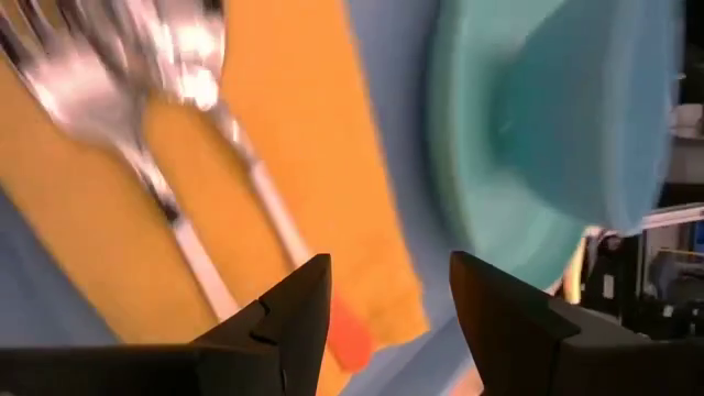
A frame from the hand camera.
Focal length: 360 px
(1) Which side should I shove the fork at <105, 121> from, left or right, so it slides out of the frame across the closer side edge?
Solution: Right
(2) If the spoon at <204, 66> were shoved to the left across the picture, would it head toward the edge or the middle?
Solution: The edge
